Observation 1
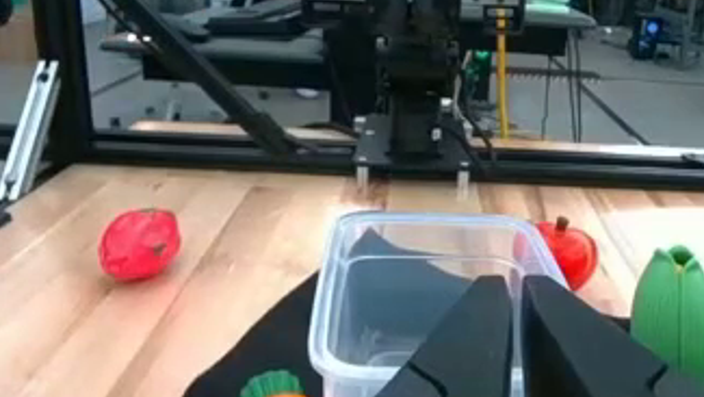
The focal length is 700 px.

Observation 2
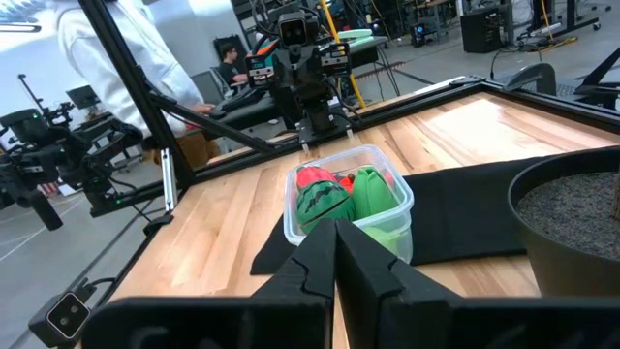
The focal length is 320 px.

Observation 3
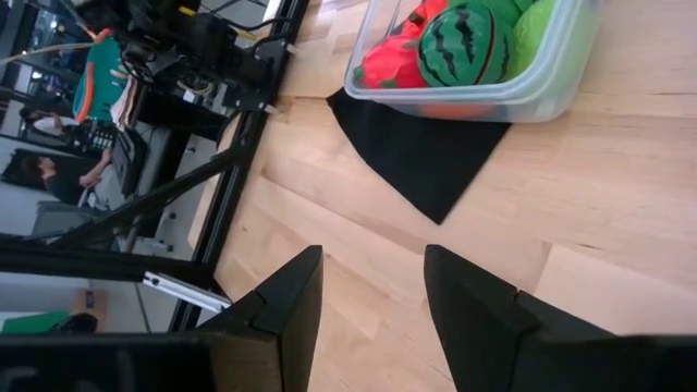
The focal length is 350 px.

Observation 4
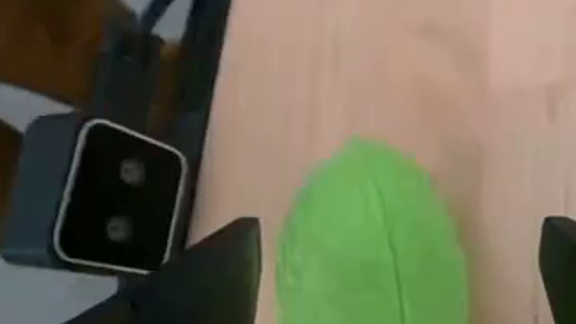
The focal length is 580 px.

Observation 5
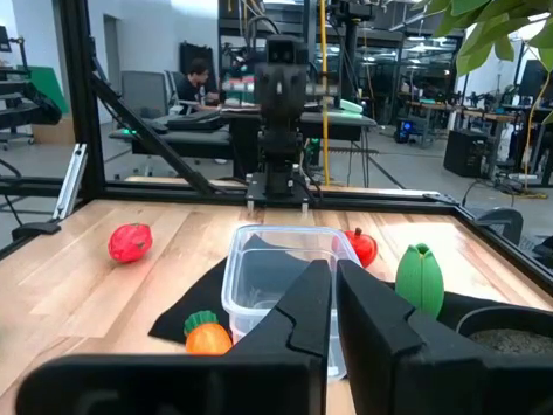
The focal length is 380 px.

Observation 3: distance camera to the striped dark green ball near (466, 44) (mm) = 211
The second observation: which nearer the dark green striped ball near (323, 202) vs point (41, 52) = dark green striped ball near (323, 202)
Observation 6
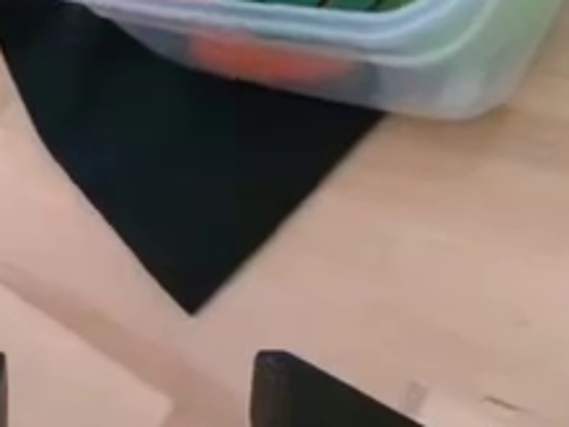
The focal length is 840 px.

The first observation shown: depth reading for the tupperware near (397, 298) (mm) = 441
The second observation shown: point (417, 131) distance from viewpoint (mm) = 622
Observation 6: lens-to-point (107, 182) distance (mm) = 359
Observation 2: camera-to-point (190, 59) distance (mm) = 4273
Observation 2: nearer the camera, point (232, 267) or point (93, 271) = point (232, 267)
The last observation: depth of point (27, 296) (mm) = 357
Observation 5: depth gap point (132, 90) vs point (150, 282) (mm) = 3035
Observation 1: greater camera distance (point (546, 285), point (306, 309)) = point (306, 309)
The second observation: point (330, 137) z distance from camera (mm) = 725
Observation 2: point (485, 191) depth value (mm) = 374
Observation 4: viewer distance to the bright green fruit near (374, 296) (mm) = 128
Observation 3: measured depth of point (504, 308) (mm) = 67
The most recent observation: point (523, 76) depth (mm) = 294
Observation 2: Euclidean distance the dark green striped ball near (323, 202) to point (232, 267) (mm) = 189
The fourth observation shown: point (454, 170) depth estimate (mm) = 168
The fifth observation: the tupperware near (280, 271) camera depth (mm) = 442
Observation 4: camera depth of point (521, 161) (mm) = 159
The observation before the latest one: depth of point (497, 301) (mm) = 456
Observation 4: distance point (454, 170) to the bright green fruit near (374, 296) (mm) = 57
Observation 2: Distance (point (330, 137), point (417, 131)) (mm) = 194
